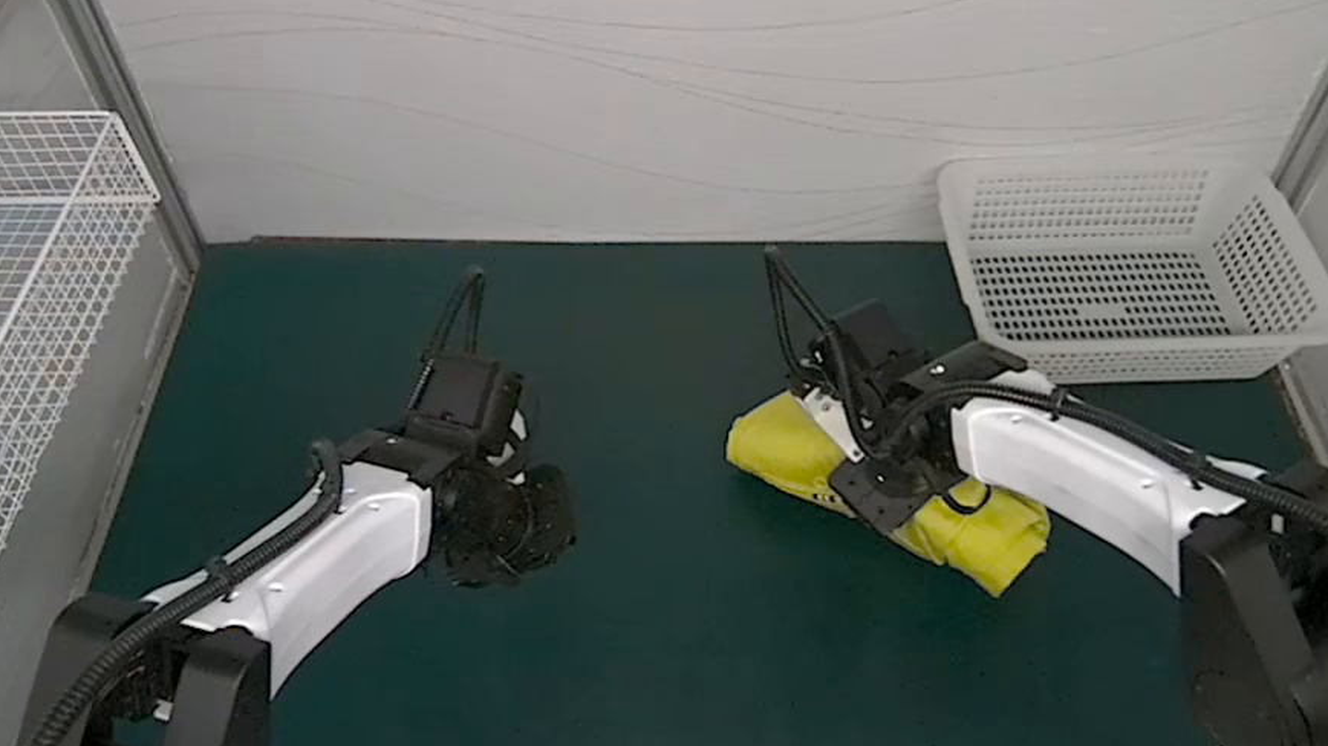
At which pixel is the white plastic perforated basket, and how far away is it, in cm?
(1162, 268), 122.1 cm
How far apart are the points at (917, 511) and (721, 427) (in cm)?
22.7
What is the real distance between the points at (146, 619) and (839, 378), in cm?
45.6
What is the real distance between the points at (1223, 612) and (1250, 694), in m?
0.043
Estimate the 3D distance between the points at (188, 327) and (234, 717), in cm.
81.3
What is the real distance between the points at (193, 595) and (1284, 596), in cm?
53.0
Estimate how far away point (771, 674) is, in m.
0.919
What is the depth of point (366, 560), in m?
0.596
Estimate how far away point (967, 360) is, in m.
0.718
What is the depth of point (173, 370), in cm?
114.9
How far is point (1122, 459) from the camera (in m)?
0.593
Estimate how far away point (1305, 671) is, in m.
0.512
